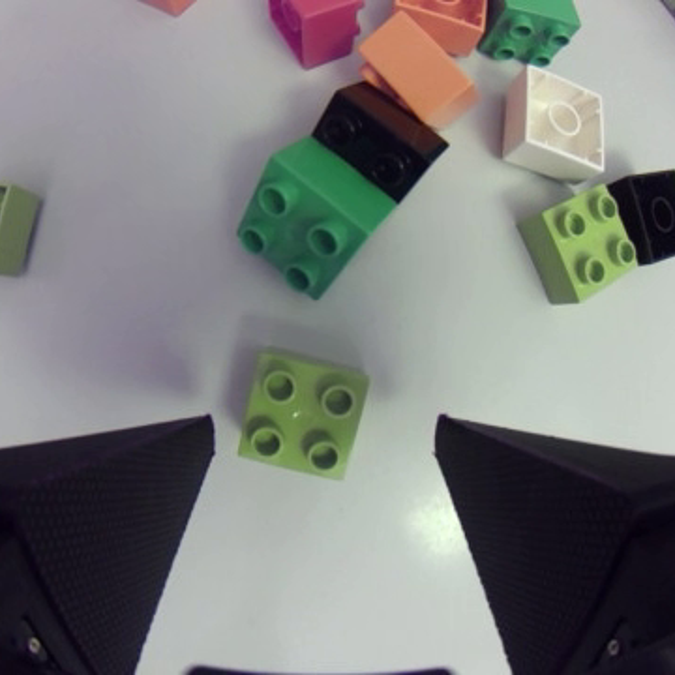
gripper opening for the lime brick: 3.1cm.
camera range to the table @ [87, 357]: 13.2cm.
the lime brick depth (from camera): 11.6cm.
